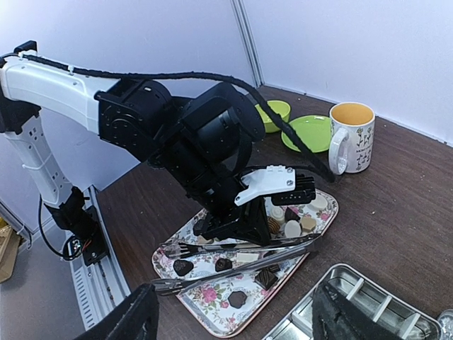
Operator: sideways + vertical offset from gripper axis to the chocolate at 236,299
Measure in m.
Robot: 0.007 meters to the right; 0.208 meters down
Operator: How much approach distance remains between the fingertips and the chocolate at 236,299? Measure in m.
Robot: 0.146 meters
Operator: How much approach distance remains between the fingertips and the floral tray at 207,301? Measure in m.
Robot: 0.160 meters
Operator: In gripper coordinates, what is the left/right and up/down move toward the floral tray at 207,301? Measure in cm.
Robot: 3.8 centimeters to the left; 23.6 centimeters down
